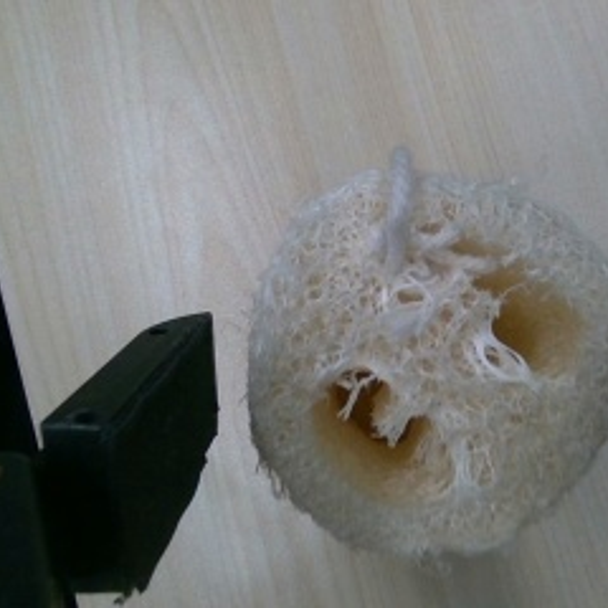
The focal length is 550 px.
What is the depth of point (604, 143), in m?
0.161
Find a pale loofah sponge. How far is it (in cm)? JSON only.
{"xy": [442, 335], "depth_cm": 8.4}
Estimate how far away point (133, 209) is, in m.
0.171
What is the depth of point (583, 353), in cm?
8.5
